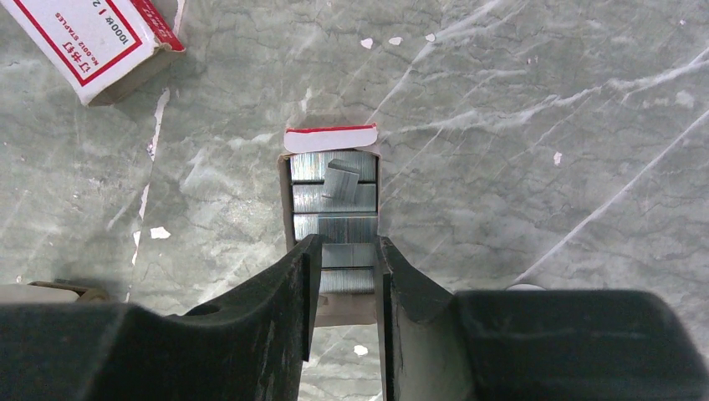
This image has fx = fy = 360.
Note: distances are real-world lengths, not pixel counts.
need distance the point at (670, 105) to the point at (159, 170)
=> around 22 centimeters
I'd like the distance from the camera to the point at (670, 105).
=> around 15 centimeters
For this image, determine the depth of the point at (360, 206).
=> around 15 centimeters
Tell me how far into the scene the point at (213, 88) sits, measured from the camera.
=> around 14 centimeters
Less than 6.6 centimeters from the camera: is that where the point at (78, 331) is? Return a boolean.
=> true
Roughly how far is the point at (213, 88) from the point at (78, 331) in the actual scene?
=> around 13 centimeters
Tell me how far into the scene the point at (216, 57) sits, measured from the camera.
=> around 14 centimeters
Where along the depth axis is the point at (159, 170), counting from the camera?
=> around 15 centimeters
